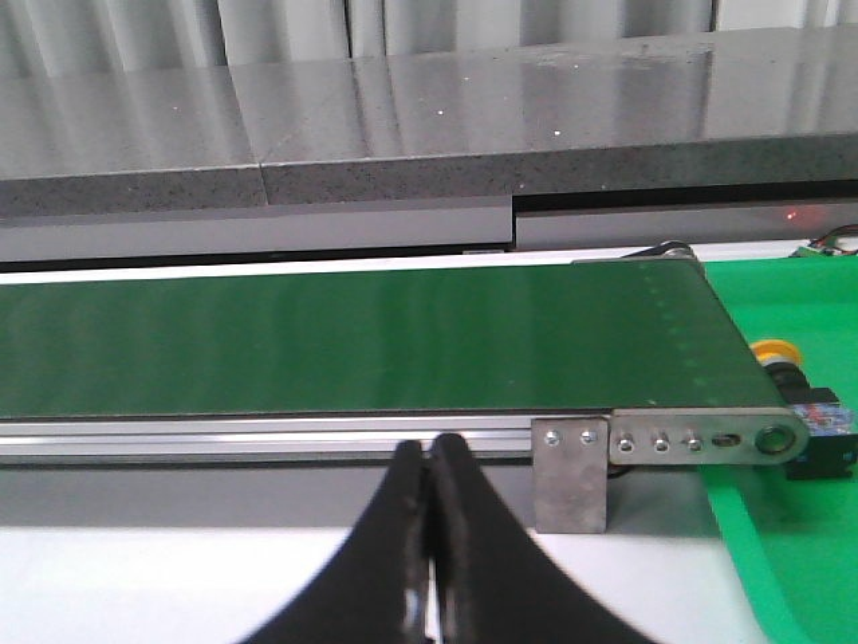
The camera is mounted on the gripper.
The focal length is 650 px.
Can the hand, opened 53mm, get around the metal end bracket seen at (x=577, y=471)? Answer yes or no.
yes

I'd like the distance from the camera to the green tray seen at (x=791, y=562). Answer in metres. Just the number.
0.268

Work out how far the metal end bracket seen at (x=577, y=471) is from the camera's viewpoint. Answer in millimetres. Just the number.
284

